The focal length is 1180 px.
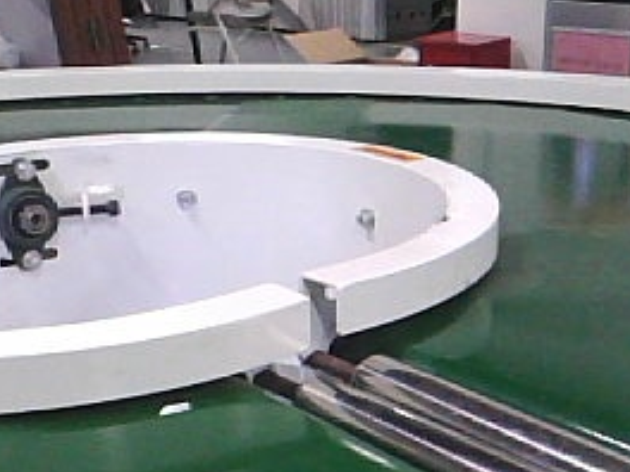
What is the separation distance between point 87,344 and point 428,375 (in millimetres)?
191

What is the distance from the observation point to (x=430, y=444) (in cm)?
58.2

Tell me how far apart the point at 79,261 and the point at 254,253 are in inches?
6.79

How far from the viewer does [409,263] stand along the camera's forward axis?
73.7cm

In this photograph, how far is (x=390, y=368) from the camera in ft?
2.23

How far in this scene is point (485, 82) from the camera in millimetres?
1591

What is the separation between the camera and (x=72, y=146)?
1147mm

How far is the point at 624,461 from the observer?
560 mm

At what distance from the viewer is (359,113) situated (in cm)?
155.7

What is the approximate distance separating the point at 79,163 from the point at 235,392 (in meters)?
0.56

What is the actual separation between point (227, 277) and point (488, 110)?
541 mm

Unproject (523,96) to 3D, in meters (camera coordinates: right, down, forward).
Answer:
(0.276, -0.184, 1.571)

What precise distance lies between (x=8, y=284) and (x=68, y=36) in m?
1.05

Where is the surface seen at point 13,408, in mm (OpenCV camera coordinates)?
(-156, 90, 608)

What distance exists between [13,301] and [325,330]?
0.53 m

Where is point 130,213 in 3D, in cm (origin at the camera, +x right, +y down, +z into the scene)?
(-18.1, -2.2, 115.6)

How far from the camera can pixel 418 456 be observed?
570mm

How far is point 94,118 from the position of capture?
158.0 cm
